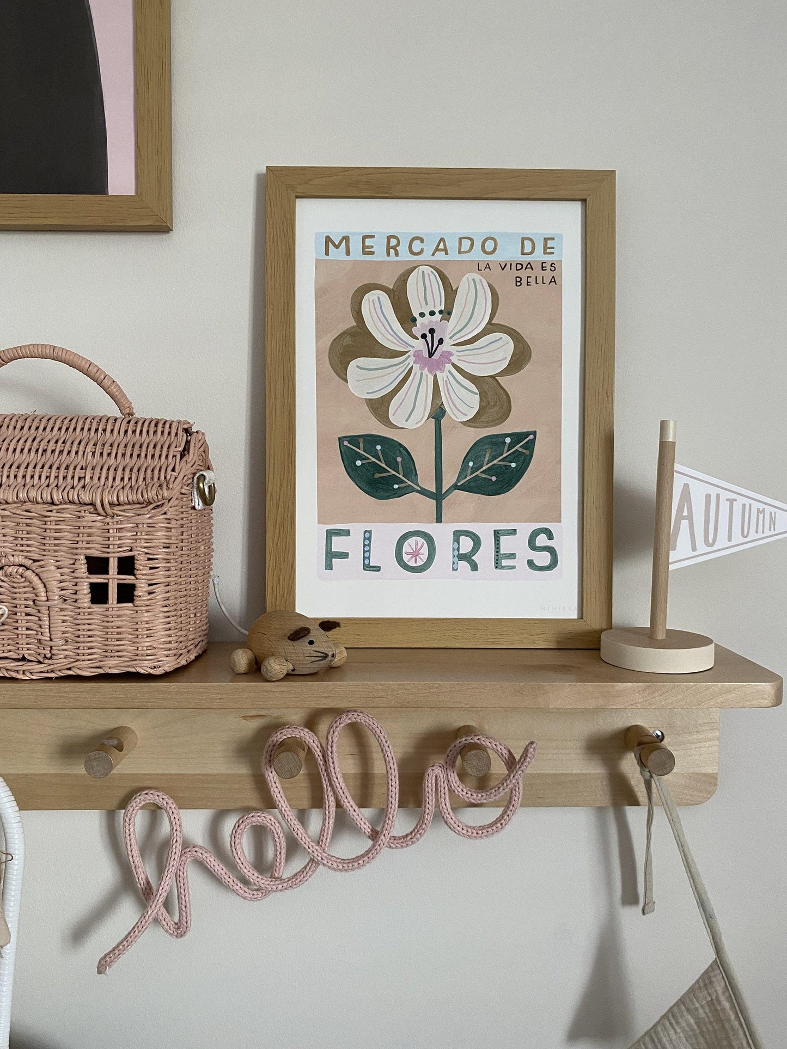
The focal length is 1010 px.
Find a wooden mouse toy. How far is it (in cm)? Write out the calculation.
Pixel: (288, 646)
Opposite edges: (232, 654), (343, 645)
Apparent span = sqrt((343 - 232)^2 + (654 - 645)^2) = 111 px
Physical span: about 7.3 cm
Depth = focal length * physical span / apparent span = 1010 * 7.3 / 111 = 66.4 cm
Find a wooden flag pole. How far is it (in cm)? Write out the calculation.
Pixel: (658, 635)
Opposite edges: (656, 673), (666, 418)
Apparent span = sqrt((666 - 656)^2 + (673 - 418)^2) = 255 px
Physical span: about 17.1 cm
Depth = focal length * physical span / apparent span = 1010 * 17.1 / 255 = 67.7 cm
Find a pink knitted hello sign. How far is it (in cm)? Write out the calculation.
Pixel: (315, 848)
Opposite edges: (139, 880), (532, 751)
Apparent span = sqrt((532 - 139)^2 + (880 - 751)^2) = 414 px
Physical span: about 28.6 cm
Depth = focal length * physical span / apparent span = 1010 * 28.6 / 414 = 69.8 cm
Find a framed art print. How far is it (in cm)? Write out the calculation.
Pixel: (442, 403)
Opposite edges: (429, 172), (455, 642)
Apparent span = sqrt((455 - 429)^2 + (642 - 172)^2) = 471 px
Physical span: about 34.3 cm
Depth = focal length * physical span / apparent span = 1010 * 34.3 / 471 = 73.6 cm
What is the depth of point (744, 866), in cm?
76.7
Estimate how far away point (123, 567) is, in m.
0.66
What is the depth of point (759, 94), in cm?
73.9
